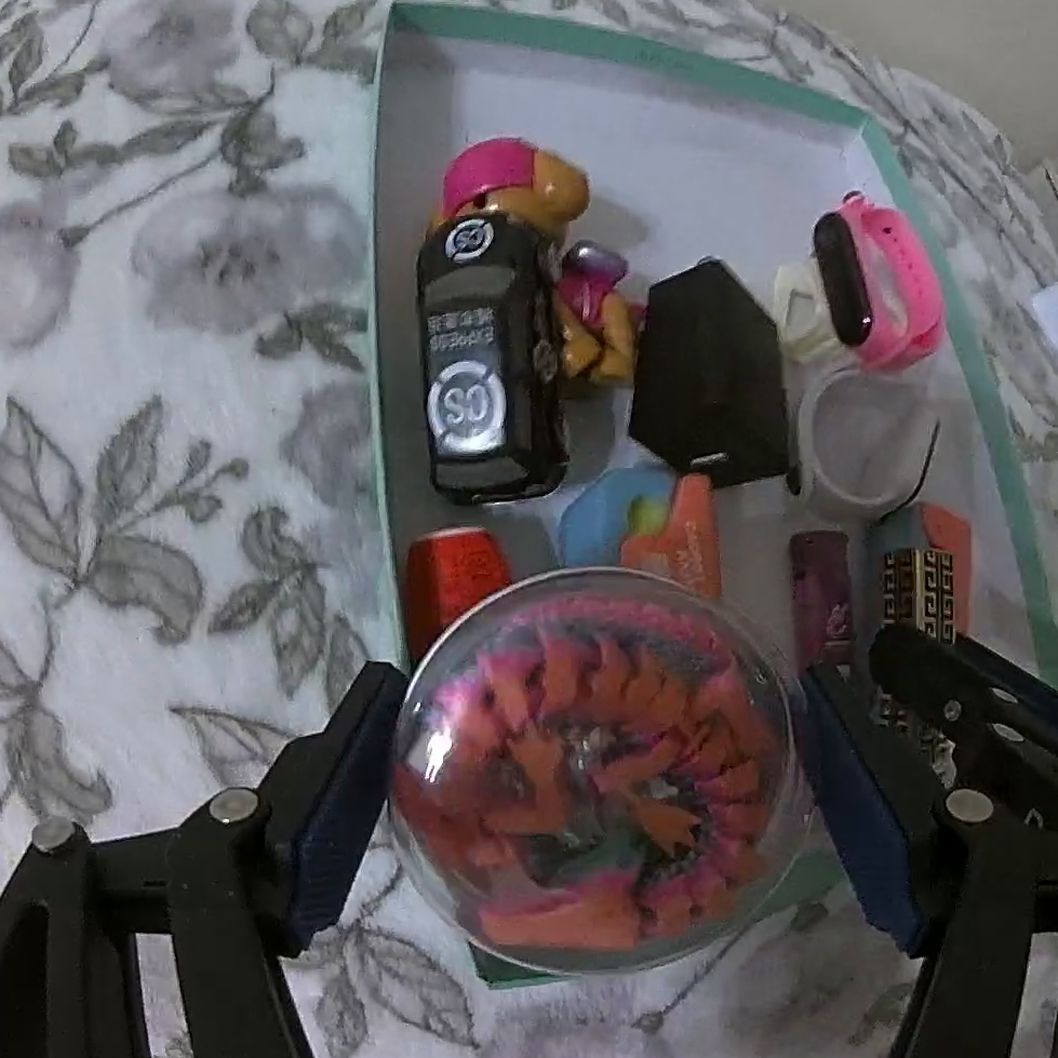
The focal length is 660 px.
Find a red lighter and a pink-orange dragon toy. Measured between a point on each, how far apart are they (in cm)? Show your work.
Red lighter: at (454, 583), depth ≈ 14.0 cm
Pink-orange dragon toy: at (600, 766), depth ≈ 9.4 cm
Gap across the image ≈ 3.8 cm
Depth gap = 14.0 − 9.4 = 4.6 cm
Distance = √(gap across the image² + depth gap²) = √(3.8² + 4.6²) = 6.0 cm
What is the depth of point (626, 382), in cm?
17.2
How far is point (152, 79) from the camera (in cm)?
16.6
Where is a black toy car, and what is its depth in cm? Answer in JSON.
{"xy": [486, 366], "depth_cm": 13.8}
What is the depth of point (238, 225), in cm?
16.6
